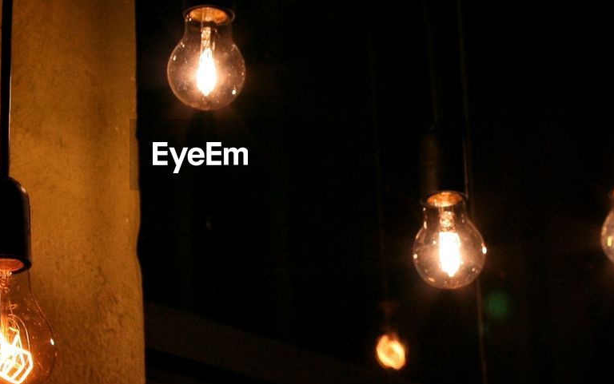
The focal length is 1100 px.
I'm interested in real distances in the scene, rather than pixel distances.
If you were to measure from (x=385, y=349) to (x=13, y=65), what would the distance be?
2.43 metres

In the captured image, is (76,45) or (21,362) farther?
(76,45)

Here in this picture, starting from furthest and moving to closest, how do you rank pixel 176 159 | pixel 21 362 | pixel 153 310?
pixel 176 159, pixel 153 310, pixel 21 362

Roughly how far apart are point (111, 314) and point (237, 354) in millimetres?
1106

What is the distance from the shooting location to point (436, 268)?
2957 millimetres

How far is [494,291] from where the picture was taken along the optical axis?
4645 mm

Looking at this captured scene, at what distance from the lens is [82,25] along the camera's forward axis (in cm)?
234

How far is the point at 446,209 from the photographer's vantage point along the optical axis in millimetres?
3022

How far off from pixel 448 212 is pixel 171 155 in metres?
1.10

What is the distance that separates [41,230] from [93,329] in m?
0.23

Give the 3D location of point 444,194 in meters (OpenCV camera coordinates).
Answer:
(0.36, 0.01, 2.93)

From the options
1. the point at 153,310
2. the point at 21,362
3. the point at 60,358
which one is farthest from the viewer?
the point at 153,310

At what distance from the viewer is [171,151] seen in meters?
3.71

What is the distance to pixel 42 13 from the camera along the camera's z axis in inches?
89.1

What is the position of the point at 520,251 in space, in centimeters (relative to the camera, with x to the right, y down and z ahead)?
(91, 25, 470)

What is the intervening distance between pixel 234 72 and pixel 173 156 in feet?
4.06

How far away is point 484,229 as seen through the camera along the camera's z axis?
4651 mm

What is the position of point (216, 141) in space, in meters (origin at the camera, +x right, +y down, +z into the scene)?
(-0.33, -0.18, 3.98)

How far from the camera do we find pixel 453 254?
2.93 m

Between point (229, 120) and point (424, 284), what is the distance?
44.6 inches

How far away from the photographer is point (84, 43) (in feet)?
7.63

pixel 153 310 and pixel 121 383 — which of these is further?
pixel 153 310

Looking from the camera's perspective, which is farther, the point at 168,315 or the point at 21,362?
the point at 168,315
